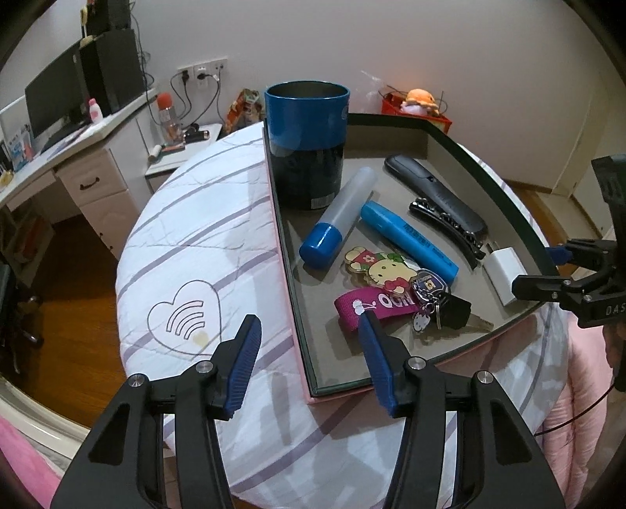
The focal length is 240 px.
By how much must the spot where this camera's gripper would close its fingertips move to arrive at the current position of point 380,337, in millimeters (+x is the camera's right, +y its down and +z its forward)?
(30, -2, -38)

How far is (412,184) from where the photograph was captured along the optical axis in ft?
0.79

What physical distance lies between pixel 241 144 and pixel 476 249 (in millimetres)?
315

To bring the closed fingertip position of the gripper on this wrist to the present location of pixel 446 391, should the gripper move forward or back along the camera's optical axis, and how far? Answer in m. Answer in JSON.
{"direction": "back", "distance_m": 0.069}

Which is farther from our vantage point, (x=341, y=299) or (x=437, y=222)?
(x=437, y=222)

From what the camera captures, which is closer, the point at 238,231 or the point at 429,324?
the point at 429,324

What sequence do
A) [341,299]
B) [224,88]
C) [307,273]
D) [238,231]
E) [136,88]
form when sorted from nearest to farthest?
[341,299]
[307,273]
[238,231]
[136,88]
[224,88]

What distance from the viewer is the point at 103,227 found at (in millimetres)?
716

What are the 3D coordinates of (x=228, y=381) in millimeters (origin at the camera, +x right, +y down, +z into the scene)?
(-25, 40, 67)

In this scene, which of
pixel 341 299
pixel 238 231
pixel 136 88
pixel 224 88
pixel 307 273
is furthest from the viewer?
pixel 224 88

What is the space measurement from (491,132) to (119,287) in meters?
1.94

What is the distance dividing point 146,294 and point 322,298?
0.14 meters

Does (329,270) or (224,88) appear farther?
(224,88)

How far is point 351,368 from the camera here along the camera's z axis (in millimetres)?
136

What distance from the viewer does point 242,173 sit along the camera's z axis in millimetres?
257

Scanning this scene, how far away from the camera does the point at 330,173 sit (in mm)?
186

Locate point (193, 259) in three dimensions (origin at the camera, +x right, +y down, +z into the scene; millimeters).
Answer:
(-93, 2, 183)

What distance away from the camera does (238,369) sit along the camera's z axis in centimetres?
7.7

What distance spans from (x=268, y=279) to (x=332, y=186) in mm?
94

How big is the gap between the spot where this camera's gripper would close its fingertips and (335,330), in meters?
0.03

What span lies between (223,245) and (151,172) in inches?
33.03

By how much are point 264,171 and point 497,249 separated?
10.60 inches

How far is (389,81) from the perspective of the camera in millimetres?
901

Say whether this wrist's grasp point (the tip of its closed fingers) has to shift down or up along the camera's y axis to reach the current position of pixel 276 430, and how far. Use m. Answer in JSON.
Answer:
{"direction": "down", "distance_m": 0.064}

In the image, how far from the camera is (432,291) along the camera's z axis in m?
0.15

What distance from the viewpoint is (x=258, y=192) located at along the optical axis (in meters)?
0.23

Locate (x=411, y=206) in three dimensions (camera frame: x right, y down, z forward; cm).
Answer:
(10.3, -5.0, 21.8)
